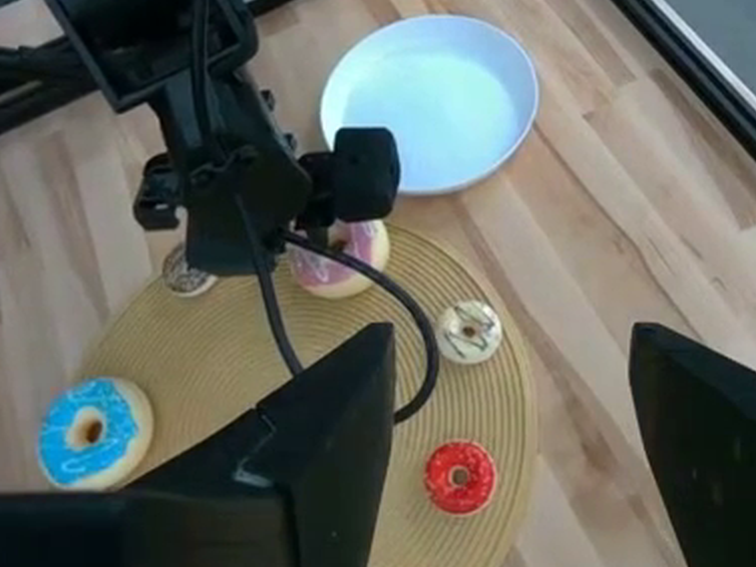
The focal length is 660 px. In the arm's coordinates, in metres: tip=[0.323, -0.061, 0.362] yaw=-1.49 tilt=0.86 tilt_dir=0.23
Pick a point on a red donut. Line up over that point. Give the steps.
Red donut: pixel (460, 473)
Where the gripper would land: (574, 535)
Offset right in the picture: about -0.074 m
Offset up in the picture: about 0.037 m
Picture right, in the arm's axes = (cos(yaw), sin(yaw)) = (cos(-1.49), sin(-1.49)) = (0.081, -0.997)
Picture up, in the arm's axes = (-sin(yaw), cos(yaw)) = (0.997, 0.081)
Move = offset right * picture right + offset up * picture up = -0.074 * (0.081, -0.997) + 0.037 * (0.997, 0.081) = (0.031, 0.077) m
Target = tip + move = (0.323, -0.061) + (0.031, 0.077) = (0.354, 0.016) m
Length of the move = sqrt(0.031^2 + 0.077^2) = 0.083 m
Already lined up (within 0.02 m)? 0.083 >= 0.02, so no
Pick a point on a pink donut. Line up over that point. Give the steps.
Pink donut: pixel (327, 279)
Where the gripper would land: (574, 535)
Offset right in the picture: about -0.176 m
Offset up in the picture: about 0.181 m
Picture right, in the arm's axes = (cos(yaw), sin(yaw)) = (cos(-1.49), sin(-1.49)) = (0.081, -0.997)
Picture up, in the arm's axes = (-sin(yaw), cos(yaw)) = (0.997, 0.081)
Move = offset right * picture right + offset up * picture up = -0.176 * (0.081, -0.997) + 0.181 * (0.997, 0.081) = (0.166, 0.190) m
Target = tip + move = (0.323, -0.061) + (0.166, 0.190) = (0.489, 0.129) m
Length of the move = sqrt(0.166^2 + 0.190^2) = 0.252 m
Already lined up (within 0.02 m)? 0.252 >= 0.02, so no
